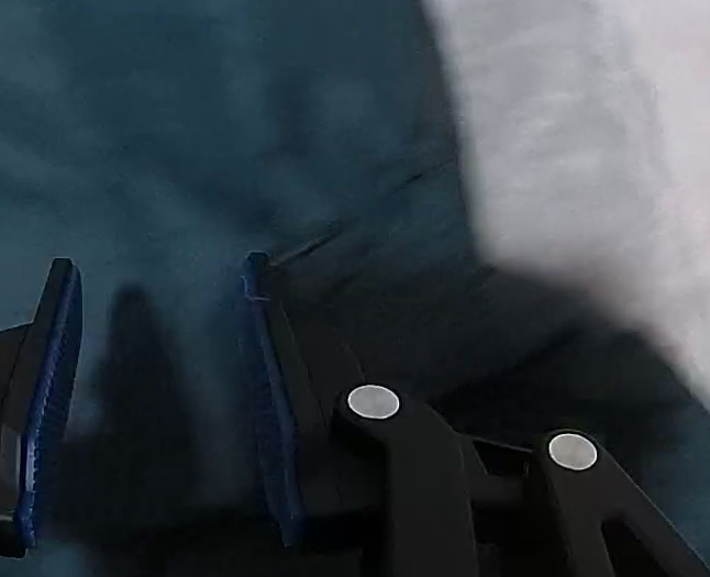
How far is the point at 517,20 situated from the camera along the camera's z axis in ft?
0.532

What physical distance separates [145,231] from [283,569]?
0.275ft

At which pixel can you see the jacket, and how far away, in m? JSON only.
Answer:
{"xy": [55, 73], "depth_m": 0.152}

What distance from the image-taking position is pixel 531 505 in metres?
0.081

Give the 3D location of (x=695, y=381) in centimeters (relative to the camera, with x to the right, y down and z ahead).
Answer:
(7.9, 2.5, 14.1)

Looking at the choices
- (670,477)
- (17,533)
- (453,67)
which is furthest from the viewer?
(453,67)

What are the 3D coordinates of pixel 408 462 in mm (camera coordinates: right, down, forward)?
(7, 21, 79)

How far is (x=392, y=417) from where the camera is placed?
86 mm

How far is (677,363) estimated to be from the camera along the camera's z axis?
142mm

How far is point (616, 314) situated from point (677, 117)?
4.9 cm

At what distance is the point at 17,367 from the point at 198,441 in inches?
2.46

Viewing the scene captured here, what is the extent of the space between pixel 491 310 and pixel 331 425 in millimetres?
63

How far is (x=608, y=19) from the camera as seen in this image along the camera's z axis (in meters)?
0.158

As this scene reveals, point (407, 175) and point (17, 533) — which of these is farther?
point (407, 175)

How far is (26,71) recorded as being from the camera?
0.152 metres

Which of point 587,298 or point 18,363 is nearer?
point 18,363

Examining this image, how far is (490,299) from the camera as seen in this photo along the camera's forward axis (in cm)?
14.3

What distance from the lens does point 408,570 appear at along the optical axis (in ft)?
0.214
